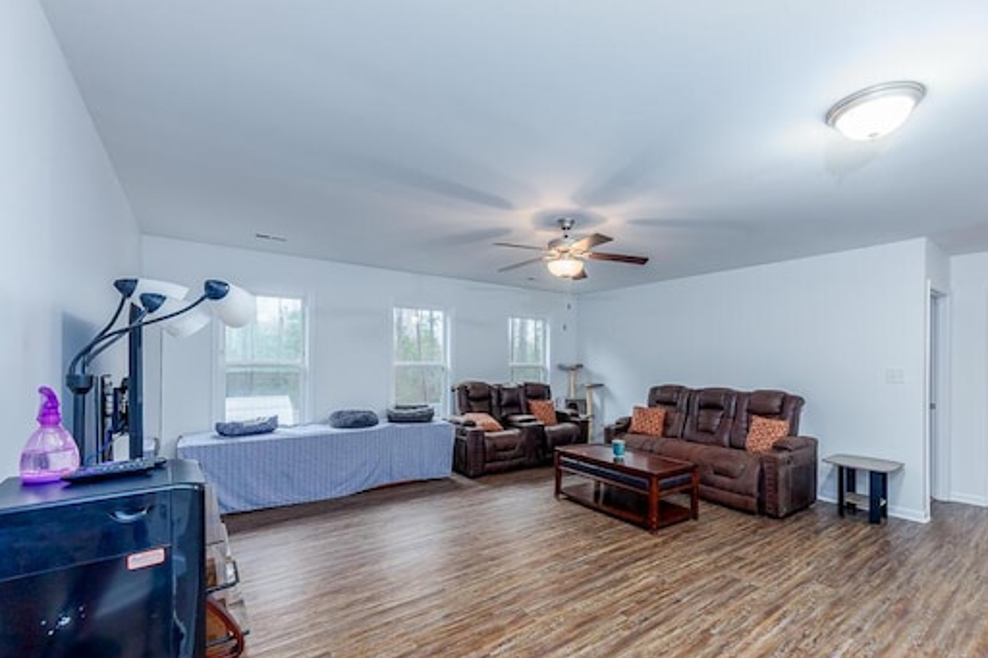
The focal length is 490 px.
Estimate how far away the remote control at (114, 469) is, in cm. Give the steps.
Edge pixels: (62, 477), (165, 462)
Actual size across the view: about 22.5 cm
Size in pixels = sqrt((165 - 62)^2 + (477 - 462)^2) = 104 px
Distance from the camera = focal length * actual size / size in pixels = 490 * 22.5 / 104 = 106.0 cm
